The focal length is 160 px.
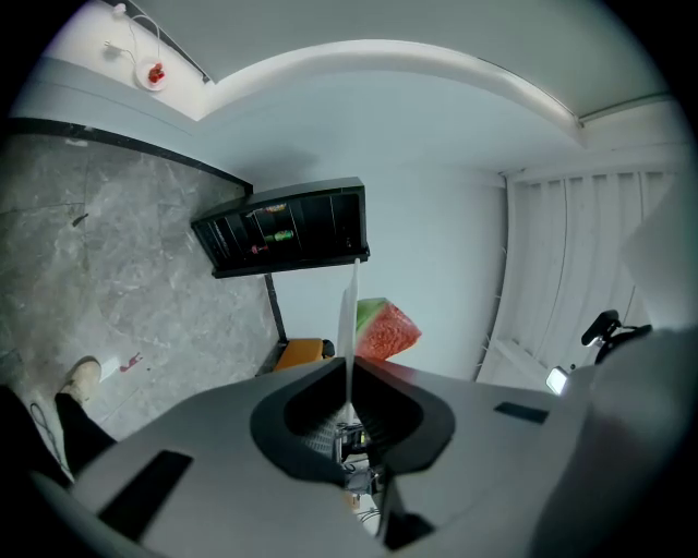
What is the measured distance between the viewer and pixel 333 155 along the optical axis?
1115 millimetres

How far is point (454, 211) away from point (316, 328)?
6.286ft

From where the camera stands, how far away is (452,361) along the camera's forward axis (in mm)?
1887

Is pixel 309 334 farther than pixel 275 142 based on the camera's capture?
Yes

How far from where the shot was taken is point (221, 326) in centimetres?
102.5

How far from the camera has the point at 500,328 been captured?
1.633m

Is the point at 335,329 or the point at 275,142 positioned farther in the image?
the point at 335,329

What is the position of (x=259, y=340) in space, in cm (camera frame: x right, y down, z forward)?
(-88.6, 60.5, 144.5)

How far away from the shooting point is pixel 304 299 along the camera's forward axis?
1.706 metres

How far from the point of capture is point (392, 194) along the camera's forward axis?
4.653ft

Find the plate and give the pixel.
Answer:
[347, 310]

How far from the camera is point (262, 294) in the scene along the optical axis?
159.5 centimetres

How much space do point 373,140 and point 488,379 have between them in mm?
3304

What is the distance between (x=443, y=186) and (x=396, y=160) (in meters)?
0.541

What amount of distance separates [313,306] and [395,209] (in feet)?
4.206

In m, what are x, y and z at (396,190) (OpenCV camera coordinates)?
(0.441, -0.836, 1.406)

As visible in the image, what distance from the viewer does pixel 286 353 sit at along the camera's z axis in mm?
1652

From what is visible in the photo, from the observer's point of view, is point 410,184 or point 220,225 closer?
point 220,225
